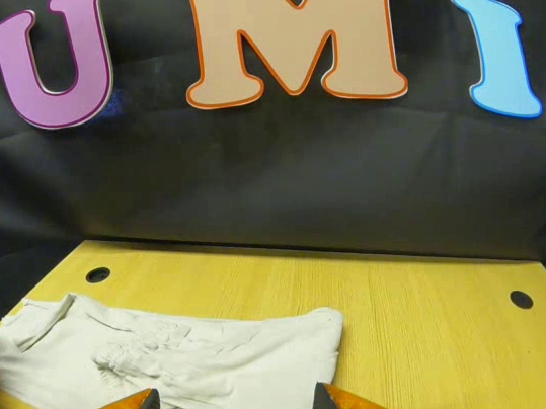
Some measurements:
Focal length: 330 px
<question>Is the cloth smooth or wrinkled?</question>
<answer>Wrinkled and bunched up</answer>
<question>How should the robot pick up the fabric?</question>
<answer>Pinch a raised fold and lift gently</answer>
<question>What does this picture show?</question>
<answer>A crumpled off-white piece of fabric lies on a yellowish wooden table in front of a black backdrop with large colourful letters, with orange gripper tips at the bottom edge.</answer>
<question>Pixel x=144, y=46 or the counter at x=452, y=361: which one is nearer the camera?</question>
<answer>The counter at x=452, y=361</answer>
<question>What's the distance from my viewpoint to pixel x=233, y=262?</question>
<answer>64 cm</answer>
